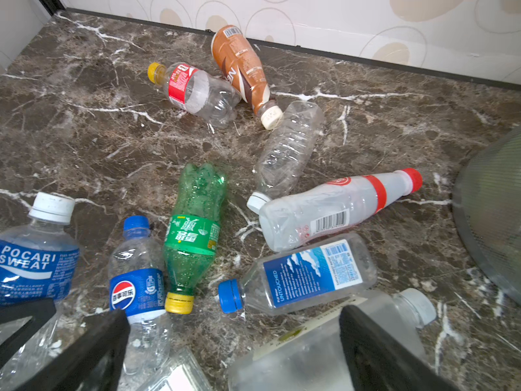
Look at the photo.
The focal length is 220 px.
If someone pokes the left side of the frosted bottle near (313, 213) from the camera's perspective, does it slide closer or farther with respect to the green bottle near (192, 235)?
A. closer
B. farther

B

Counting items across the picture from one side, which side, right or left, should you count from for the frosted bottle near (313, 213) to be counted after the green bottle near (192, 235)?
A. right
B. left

B

